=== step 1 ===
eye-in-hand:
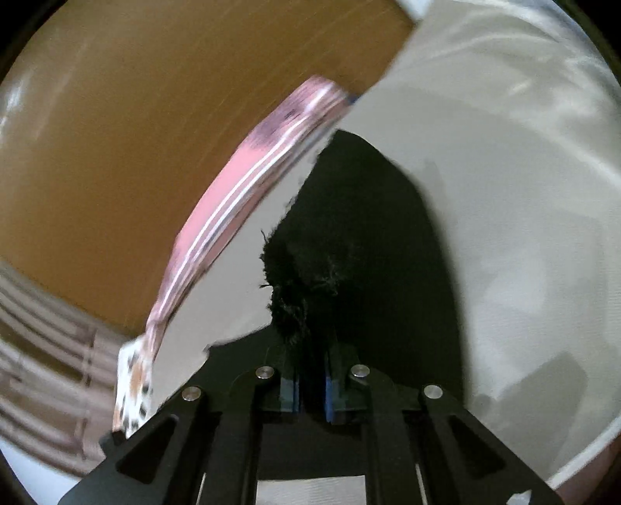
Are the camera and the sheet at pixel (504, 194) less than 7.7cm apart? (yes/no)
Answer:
no
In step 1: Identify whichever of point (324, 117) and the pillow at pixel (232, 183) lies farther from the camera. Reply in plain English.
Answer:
Comparing point (324, 117) with the pillow at pixel (232, 183), the object at greater depth is the pillow at pixel (232, 183).
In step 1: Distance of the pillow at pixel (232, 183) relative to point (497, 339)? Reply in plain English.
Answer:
Measured point to point, point (497, 339) and the pillow at pixel (232, 183) are 52.8cm apart.
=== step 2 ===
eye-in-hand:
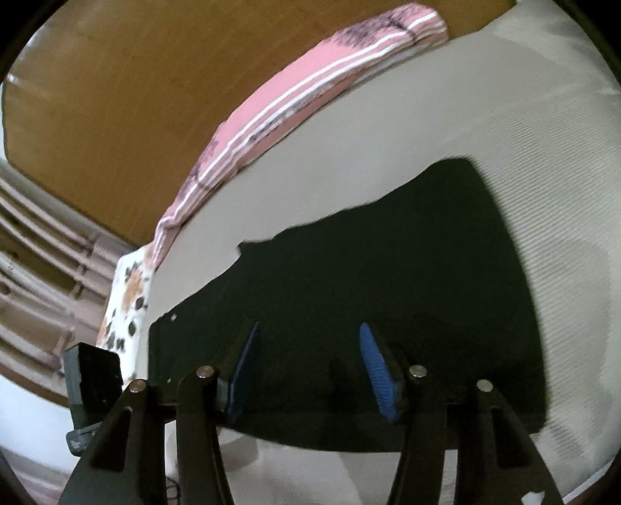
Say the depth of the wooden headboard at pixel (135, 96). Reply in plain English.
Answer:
The z-distance from the camera to the wooden headboard at pixel (135, 96) is 43.6cm.
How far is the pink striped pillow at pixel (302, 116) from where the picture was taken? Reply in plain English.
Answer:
The camera depth at the pink striped pillow at pixel (302, 116) is 41.4cm.
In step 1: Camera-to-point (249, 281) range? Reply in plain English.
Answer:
The distance between the lens and point (249, 281) is 41.6cm.
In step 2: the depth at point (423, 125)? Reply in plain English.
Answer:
Looking through the camera, point (423, 125) is about 22.5cm away.
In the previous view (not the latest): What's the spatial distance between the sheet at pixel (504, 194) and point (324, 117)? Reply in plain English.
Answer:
Measured in 3D, the distance from the sheet at pixel (504, 194) to point (324, 117) is 37.2cm.
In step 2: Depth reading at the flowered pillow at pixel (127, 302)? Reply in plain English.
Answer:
The flowered pillow at pixel (127, 302) has a depth from the camera of 69.1cm.
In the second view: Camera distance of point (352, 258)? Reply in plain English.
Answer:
Seen from the camera, point (352, 258) lies at a depth of 20.0cm.
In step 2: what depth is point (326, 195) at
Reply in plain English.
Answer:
Relative to the camera, point (326, 195) sits at a depth of 28.7cm.
